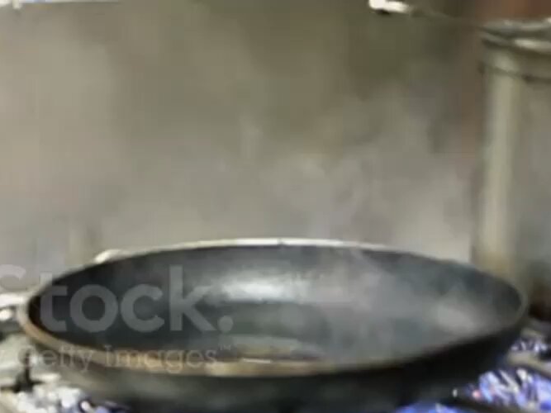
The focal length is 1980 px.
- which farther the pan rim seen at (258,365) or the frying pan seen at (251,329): the frying pan
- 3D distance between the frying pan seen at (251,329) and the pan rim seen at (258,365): 10 in
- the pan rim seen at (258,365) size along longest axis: 11 in
